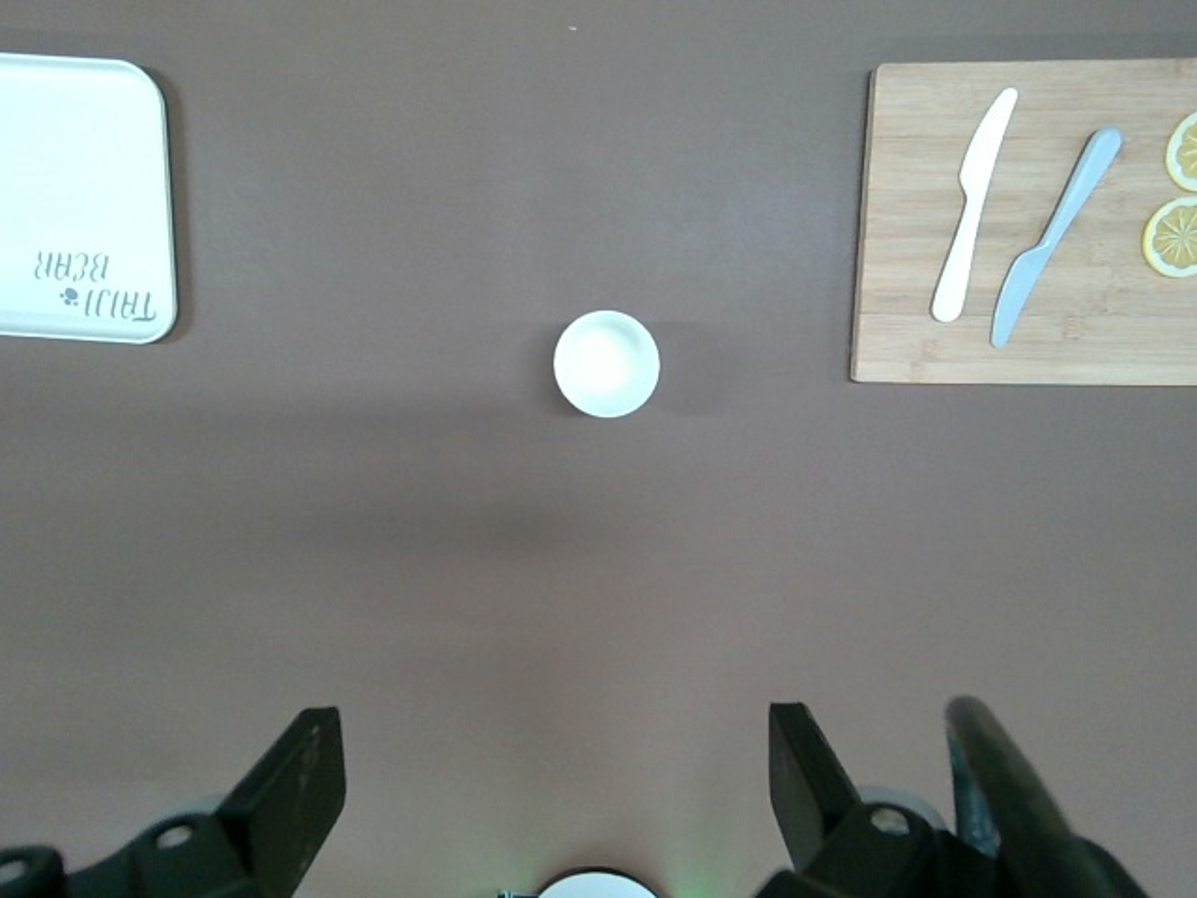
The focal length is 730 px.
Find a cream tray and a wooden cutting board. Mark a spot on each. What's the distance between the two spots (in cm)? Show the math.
Cream tray: at (77, 171), depth ≈ 58.7 cm
Wooden cutting board: at (898, 279), depth ≈ 56.6 cm
Offset in the image plane ≈ 67.0 cm
Depth offset = 58.7 − 56.6 = 2.1 cm
Total distance = √(offset in the image plane² + depth offset²) = √(67.0² + 2.1²) = 67.0 cm
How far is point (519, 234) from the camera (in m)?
0.586
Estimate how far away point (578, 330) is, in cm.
53.7
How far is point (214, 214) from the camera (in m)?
0.592
